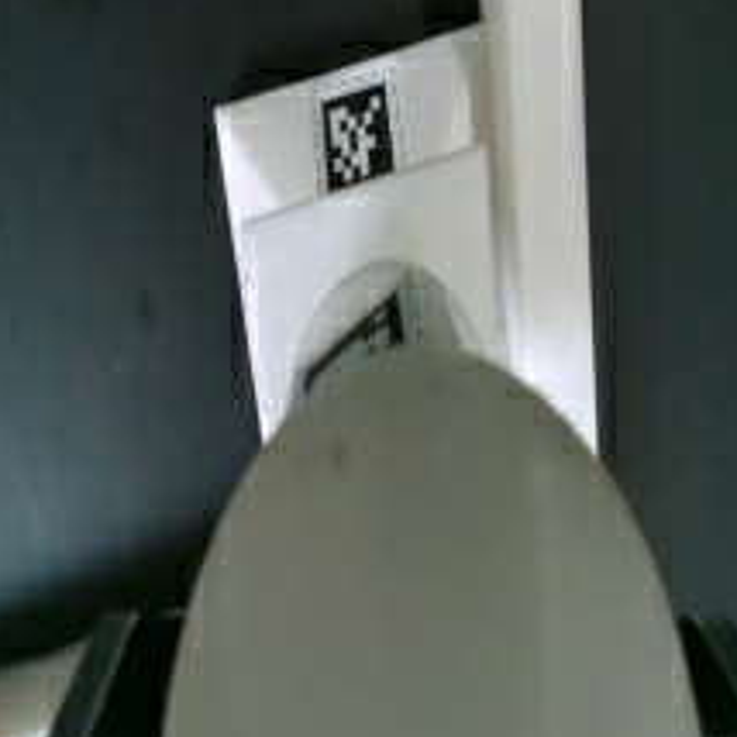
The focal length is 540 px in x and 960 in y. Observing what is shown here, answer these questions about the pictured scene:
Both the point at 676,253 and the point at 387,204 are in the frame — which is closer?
the point at 387,204

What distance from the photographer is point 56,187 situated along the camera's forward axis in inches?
7.03

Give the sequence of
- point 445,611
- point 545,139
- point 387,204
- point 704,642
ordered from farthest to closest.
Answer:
point 545,139 > point 387,204 > point 704,642 > point 445,611

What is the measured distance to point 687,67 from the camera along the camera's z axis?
18.0 centimetres

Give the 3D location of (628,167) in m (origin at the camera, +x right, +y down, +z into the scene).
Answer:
(0.088, -0.038, 0.184)

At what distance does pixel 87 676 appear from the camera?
86 mm

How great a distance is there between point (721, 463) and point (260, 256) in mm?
179

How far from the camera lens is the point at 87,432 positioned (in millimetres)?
192

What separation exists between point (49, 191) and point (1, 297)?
0.027 metres

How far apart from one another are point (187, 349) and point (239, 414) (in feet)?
0.071

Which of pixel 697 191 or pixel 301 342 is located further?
pixel 697 191

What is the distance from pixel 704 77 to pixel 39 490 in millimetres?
242

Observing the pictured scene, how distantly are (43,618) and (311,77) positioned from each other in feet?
0.486

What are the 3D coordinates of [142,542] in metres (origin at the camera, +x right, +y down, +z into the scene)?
(-0.082, 0.036, 0.199)

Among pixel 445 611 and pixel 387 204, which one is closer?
pixel 445 611

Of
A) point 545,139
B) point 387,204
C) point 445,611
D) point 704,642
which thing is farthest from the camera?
point 545,139

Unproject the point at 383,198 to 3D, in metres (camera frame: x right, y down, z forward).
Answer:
(0.004, -0.022, 0.123)

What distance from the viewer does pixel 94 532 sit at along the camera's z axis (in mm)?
198

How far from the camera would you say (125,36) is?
0.172 metres

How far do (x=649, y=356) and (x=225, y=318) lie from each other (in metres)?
0.150

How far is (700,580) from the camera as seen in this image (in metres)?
0.211

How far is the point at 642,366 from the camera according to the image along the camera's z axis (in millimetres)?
196

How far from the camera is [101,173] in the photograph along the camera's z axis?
0.585ft
